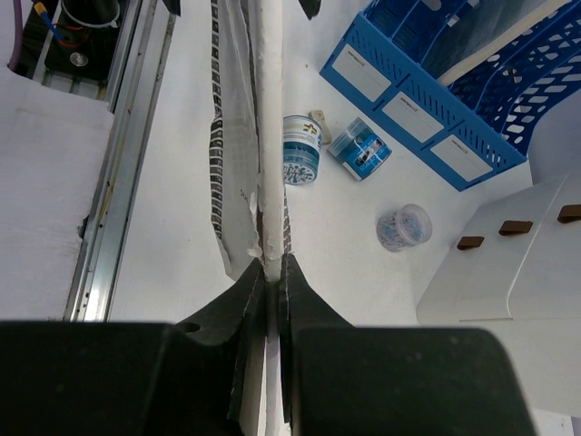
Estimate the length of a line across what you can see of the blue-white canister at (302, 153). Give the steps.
Real span ≈ 8.8 cm
Endpoints: (302, 116), (302, 183)
Span in pixels = 183 − 116 = 67 px
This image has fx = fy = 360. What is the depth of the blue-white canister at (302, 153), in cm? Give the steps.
Distance from the camera = focal length × real span / span in pixels = 360 × 8.8 / 67 = 47.3 cm
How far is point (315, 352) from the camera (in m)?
0.033
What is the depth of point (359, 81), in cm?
54.7
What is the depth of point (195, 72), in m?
0.500
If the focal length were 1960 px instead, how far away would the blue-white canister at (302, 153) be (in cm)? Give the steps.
Distance from the camera = focal length × real span / span in pixels = 1960 × 8.8 / 67 = 257.4 cm
